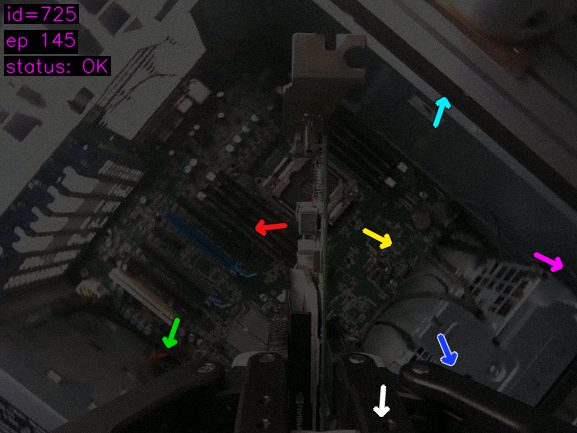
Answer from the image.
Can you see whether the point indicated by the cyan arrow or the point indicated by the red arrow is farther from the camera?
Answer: point indicated by the red arrow
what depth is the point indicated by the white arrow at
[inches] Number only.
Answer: 3.0
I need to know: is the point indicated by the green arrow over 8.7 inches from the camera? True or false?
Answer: True.
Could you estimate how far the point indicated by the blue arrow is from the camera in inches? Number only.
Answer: 12.2
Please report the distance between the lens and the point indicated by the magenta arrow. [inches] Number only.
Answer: 13.0
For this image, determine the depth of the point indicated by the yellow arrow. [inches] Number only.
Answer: 15.4
